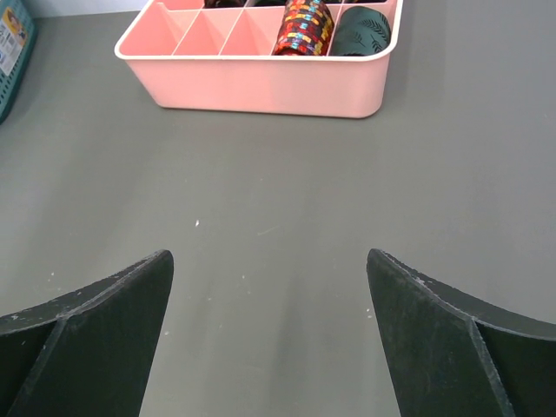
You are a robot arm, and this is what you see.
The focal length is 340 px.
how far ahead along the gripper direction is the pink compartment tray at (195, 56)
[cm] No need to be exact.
26 cm
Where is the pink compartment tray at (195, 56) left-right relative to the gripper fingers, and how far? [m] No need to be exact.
0.08 m to the left
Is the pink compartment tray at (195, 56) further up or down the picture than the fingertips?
up
